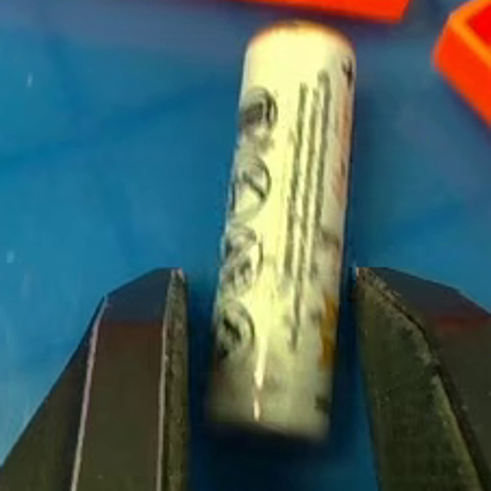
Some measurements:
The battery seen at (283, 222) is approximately 1.5cm in width.
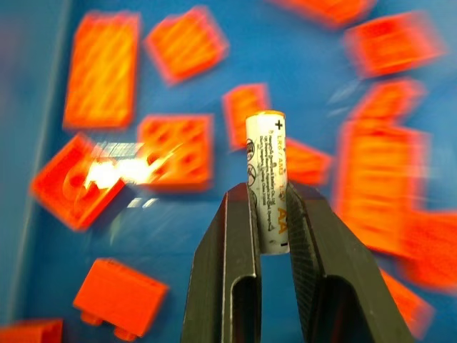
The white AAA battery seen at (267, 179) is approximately 1.3cm in width.
